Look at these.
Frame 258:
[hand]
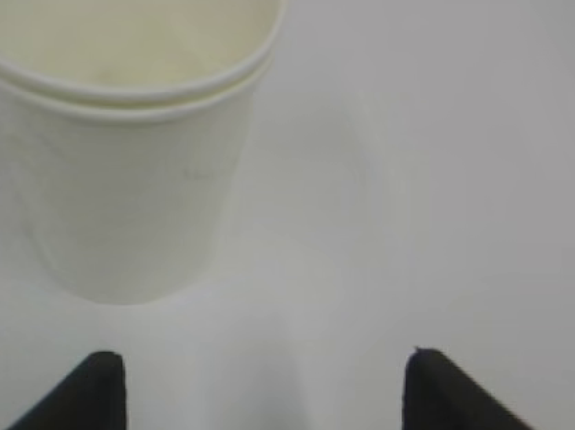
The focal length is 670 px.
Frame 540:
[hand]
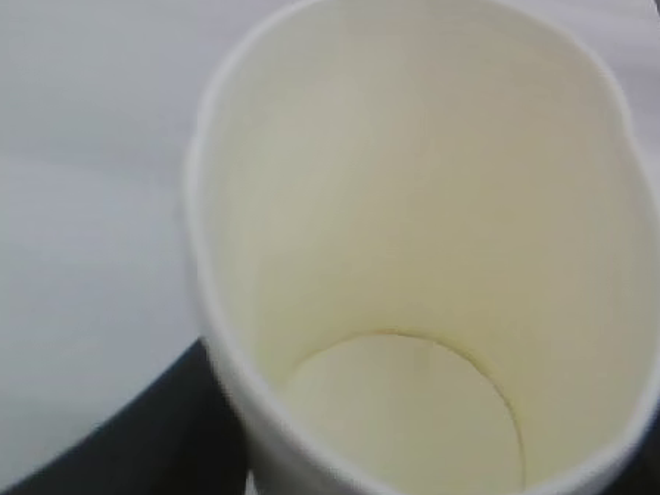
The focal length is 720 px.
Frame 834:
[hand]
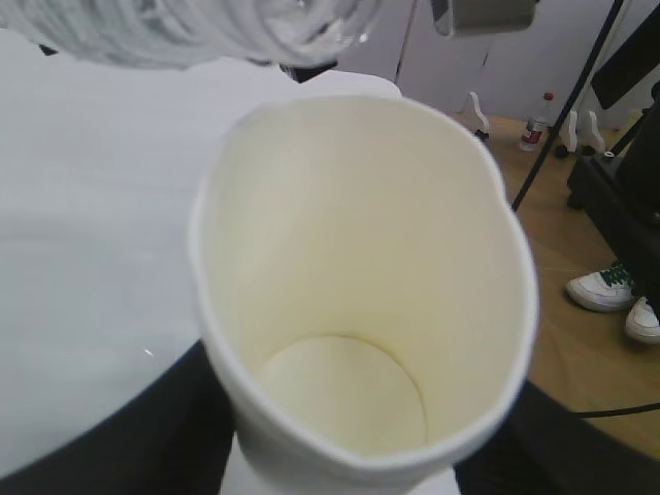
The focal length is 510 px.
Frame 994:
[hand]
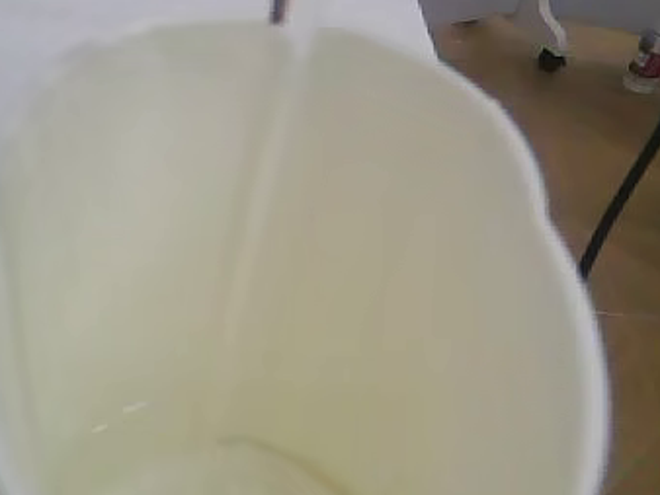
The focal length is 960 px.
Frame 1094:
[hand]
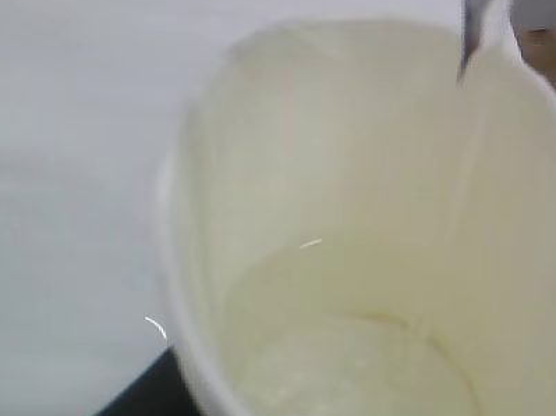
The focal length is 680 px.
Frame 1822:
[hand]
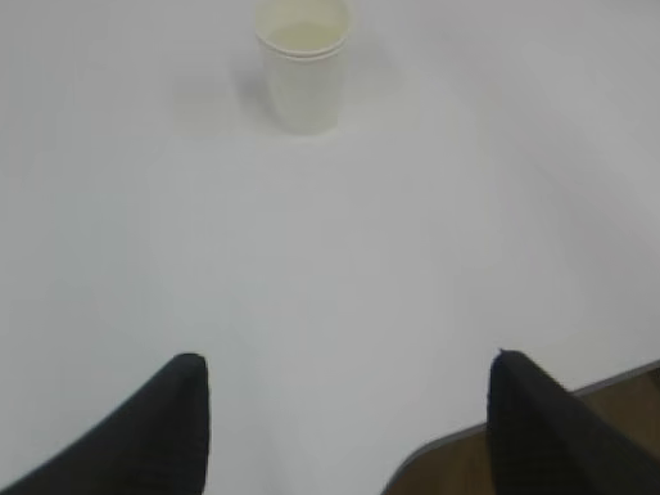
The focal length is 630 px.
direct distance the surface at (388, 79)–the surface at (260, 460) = 32.0 centimeters
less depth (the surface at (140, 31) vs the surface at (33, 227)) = The surface at (33, 227)
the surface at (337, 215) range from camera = 44.1 centimeters
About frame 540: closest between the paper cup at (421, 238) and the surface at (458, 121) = The surface at (458, 121)
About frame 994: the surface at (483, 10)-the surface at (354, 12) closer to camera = The surface at (354, 12)
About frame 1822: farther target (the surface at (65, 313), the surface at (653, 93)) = The surface at (653, 93)
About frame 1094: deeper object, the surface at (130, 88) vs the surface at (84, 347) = The surface at (130, 88)
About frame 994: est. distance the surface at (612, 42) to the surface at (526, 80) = 31.0 centimeters
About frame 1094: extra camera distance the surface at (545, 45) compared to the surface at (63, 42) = 152.0 centimeters
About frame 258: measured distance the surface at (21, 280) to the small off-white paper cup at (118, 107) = 8.6 centimeters
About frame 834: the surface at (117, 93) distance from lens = 40.7 centimeters
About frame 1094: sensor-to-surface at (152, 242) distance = 26.8 centimeters
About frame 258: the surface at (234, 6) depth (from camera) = 16.9 centimeters
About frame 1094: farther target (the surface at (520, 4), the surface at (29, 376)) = The surface at (520, 4)
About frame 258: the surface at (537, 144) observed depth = 26.7 centimeters
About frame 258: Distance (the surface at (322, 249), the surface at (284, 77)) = 8.5 centimeters
